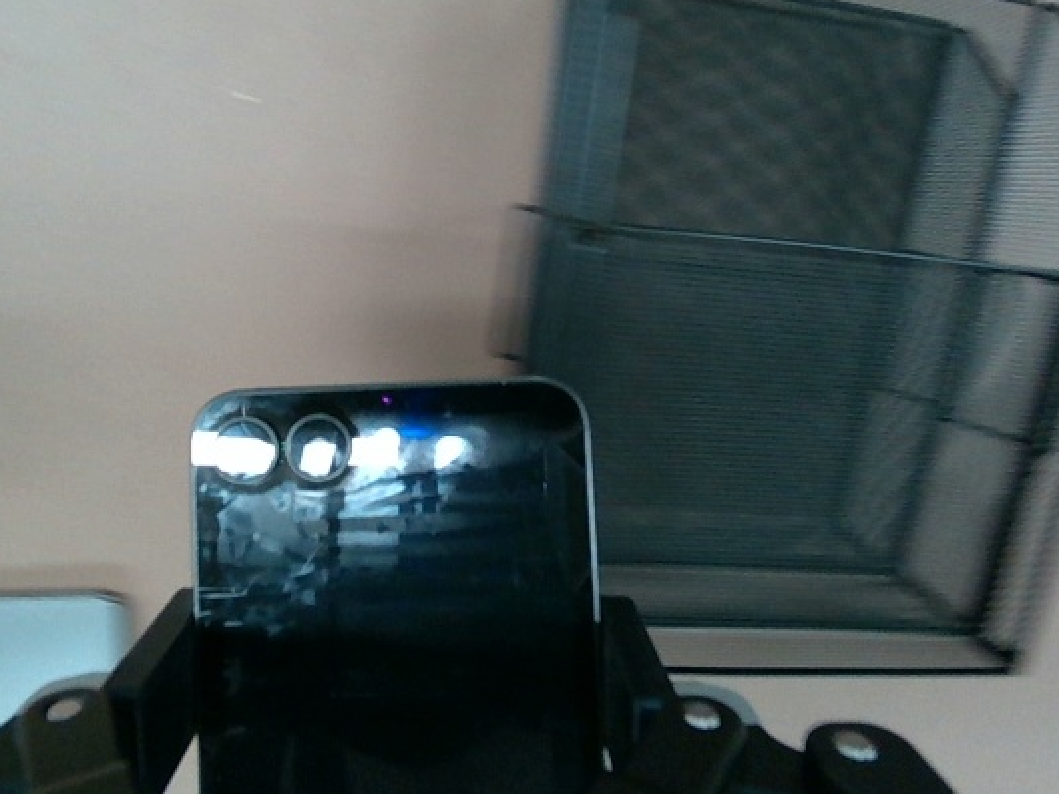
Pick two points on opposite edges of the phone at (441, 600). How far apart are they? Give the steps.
Physical size ≈ 7.6 cm
Edges: (195, 608), (595, 595)
Size in pixels = sqrt((595 - 195)^2 + (608 - 595)^2) = 400 px
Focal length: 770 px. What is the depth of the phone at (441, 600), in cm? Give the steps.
Distance = focal length * physical size / size in pixels = 770 * 7.6 / 400 = 14.6 cm
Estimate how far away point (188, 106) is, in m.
0.41
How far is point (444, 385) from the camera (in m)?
0.15
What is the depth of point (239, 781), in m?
0.14
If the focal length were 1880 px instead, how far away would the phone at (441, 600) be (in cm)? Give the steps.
Distance = focal length * physical size / size in pixels = 1880 * 7.6 / 400 = 35.7 cm
